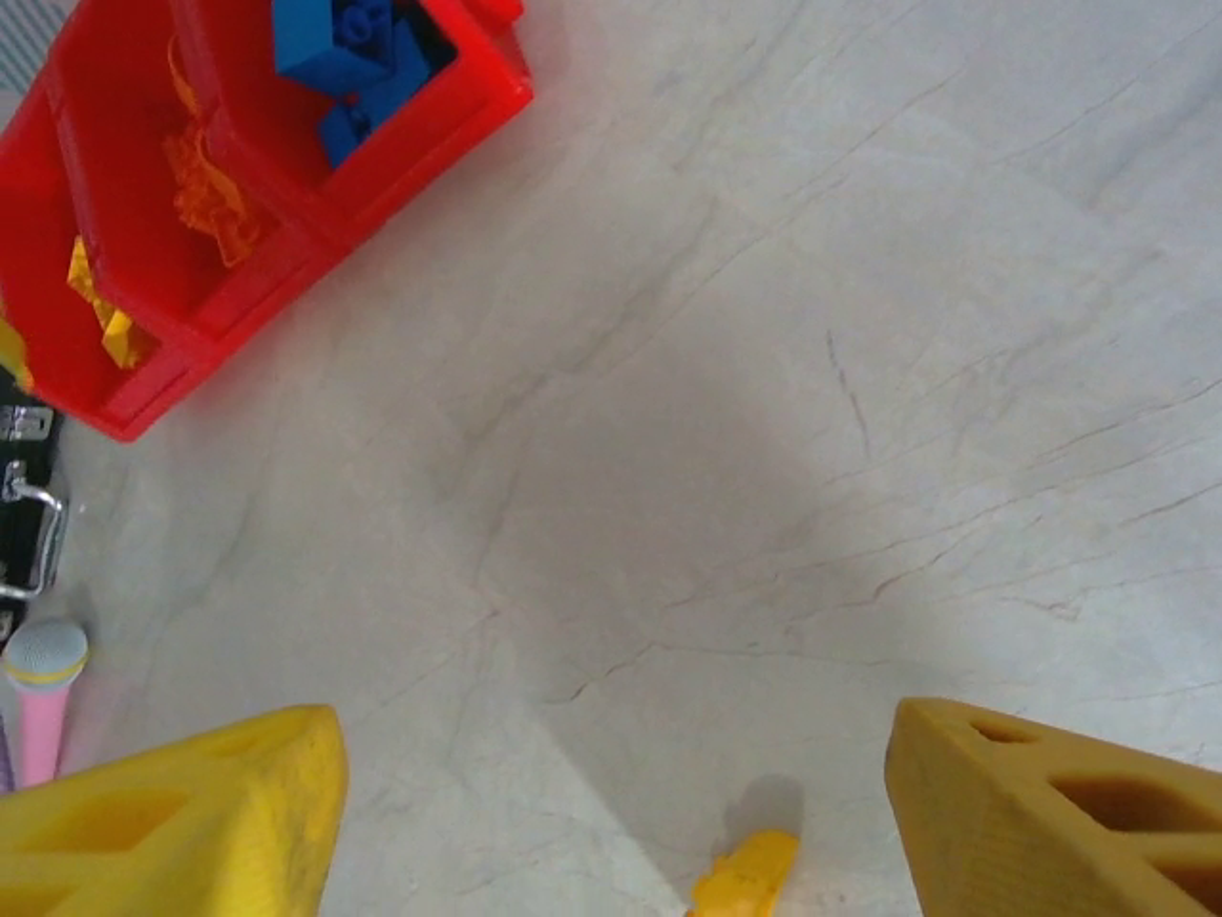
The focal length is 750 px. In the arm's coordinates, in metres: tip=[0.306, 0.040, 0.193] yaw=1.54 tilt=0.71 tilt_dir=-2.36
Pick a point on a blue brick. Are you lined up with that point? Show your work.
Blue brick: at (333, 42)
Spot straight below the gripper: (903, 569)
Gap right in the image ≈ -0.197 m
Gap up in the image ≈ 0.203 m
Image right, in the arm's axes = (cos(yaw), sin(yaw)) = (cos(1.54), sin(1.54)) = (0.031, 1.000)
Image up, in the arm's axes = (-sin(yaw), cos(yaw)) = (-1.000, 0.031)
Move = gap right * image right + gap up * image up = -0.197 * (0.031, 1.000) + 0.203 * (-1.000, 0.031) = (-0.209, -0.191) m
New position = tip + move = (0.306, 0.040) + (-0.209, -0.191) = (0.097, -0.151) m
Distance to move = sqrt((-0.209)^2 + (-0.191)^2) = 0.283 m
Lined up (within 0.02 m)? 0.283 >= 0.02, so no
